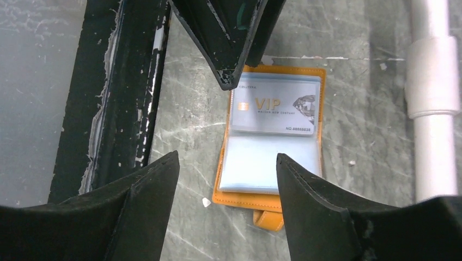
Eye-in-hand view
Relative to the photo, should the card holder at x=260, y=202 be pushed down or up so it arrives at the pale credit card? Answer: up
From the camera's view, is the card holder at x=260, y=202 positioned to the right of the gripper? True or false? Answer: true
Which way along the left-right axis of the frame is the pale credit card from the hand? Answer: right
